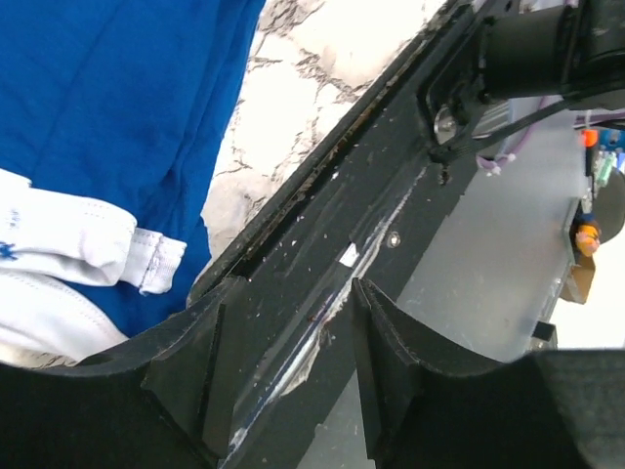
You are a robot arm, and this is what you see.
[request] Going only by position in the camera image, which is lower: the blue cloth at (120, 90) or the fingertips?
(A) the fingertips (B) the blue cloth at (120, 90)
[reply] A
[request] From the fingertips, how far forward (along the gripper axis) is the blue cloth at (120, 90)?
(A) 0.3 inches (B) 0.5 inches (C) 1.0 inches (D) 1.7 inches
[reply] D
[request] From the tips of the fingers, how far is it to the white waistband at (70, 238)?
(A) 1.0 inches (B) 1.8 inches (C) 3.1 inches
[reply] C
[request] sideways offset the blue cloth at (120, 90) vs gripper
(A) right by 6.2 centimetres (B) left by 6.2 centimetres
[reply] B
